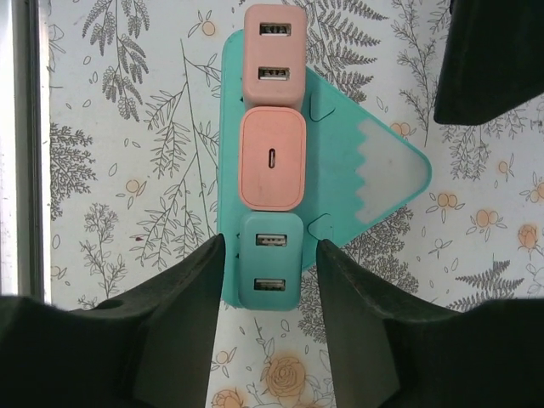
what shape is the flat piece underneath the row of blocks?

it's roughly a triangle with rounded corners.

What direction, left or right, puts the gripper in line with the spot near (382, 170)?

right

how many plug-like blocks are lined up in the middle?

three

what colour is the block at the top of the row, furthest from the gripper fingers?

pale pink

